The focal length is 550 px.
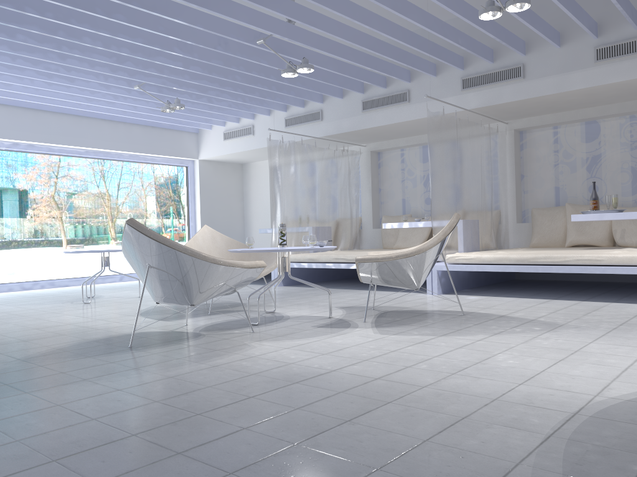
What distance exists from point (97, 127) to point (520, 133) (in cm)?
595

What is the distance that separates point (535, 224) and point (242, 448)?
5840 mm

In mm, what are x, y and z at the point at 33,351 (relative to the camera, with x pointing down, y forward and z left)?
(653, 3191, 1646)

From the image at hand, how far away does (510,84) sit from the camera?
5925 millimetres

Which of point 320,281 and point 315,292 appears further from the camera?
point 320,281

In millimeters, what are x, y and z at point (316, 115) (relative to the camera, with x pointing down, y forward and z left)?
(-1723, 7697, 22)

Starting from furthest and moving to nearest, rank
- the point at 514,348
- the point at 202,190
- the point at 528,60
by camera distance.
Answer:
the point at 202,190, the point at 528,60, the point at 514,348

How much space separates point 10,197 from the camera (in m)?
8.86

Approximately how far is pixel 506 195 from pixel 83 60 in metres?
5.12

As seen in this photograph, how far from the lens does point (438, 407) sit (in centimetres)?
194

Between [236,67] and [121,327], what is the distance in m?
3.24

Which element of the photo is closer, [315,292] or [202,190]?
[315,292]

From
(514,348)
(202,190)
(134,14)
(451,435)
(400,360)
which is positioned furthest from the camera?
(202,190)

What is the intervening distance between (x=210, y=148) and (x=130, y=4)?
5025 millimetres

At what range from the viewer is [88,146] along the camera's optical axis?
26.3 ft

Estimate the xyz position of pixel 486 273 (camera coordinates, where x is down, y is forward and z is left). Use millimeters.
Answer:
(400, 6278, -1908)

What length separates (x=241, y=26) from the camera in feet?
16.9

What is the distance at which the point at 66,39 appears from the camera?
4.96m

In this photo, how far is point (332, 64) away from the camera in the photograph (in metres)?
6.14

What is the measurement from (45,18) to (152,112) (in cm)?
351

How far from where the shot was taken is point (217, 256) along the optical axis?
514 centimetres

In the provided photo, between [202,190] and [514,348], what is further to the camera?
[202,190]

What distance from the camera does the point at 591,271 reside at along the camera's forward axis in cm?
449
